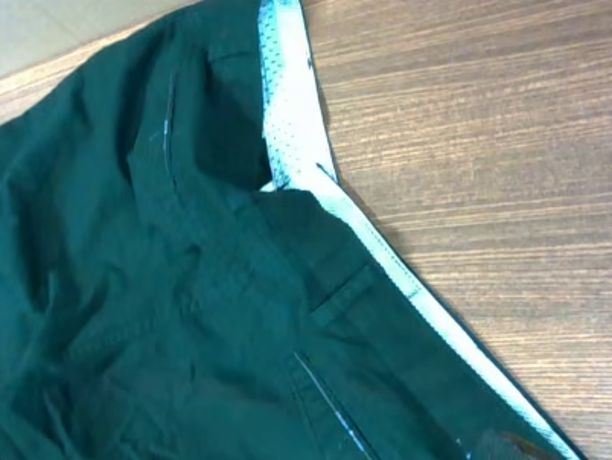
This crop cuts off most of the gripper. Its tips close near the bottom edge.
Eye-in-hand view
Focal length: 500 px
Prompt: Compute the lateral displacement of the dark cloth located at (159, 322) from the center of the fingertips.
A. 69mm to the right
B. 69mm to the left
Response: B. 69mm to the left

